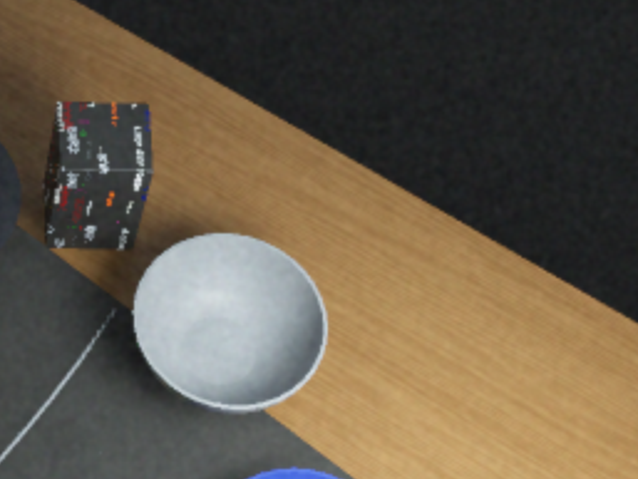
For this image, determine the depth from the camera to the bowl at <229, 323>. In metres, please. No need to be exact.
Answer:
Roughly 1.6 metres from the viewpoint.
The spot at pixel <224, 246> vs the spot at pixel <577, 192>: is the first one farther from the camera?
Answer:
No
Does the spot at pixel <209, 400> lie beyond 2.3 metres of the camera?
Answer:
No
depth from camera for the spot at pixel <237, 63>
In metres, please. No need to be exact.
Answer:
It's about 2.4 metres away.
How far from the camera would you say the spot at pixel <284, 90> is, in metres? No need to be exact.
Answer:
Close to 2.4 metres.
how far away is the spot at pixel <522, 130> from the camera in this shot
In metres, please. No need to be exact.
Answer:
2.5 metres or so.
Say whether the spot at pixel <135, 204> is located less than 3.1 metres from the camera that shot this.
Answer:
Yes
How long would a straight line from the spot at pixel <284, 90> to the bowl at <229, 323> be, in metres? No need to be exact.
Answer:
It comes to 0.9 metres.
